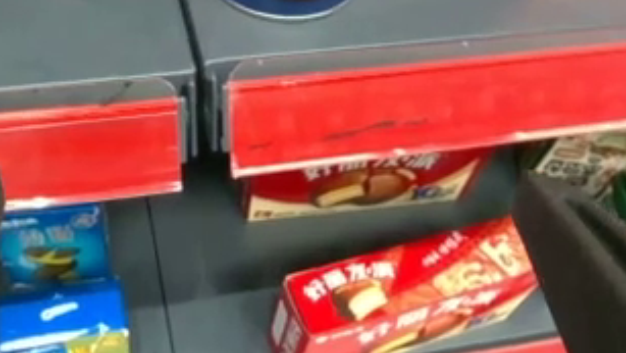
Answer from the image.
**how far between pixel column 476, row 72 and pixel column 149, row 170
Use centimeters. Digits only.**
15.5

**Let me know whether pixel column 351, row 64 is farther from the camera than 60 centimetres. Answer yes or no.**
No

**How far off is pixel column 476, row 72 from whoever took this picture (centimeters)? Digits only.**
32.1

